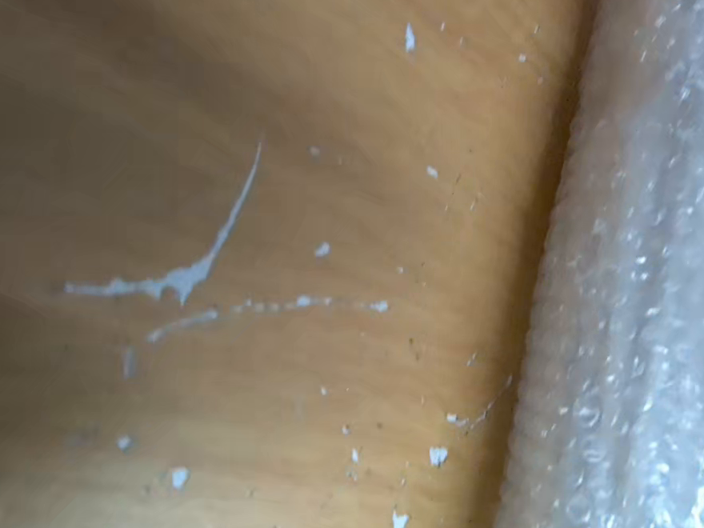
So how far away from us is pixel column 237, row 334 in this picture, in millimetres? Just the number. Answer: 155
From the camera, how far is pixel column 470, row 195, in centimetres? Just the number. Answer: 20.2
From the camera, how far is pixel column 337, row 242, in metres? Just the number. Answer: 0.171
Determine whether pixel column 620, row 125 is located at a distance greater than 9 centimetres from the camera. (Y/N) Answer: Y
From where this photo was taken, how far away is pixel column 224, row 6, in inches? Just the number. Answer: 6.2
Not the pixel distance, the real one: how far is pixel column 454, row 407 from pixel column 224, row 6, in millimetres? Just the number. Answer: 135
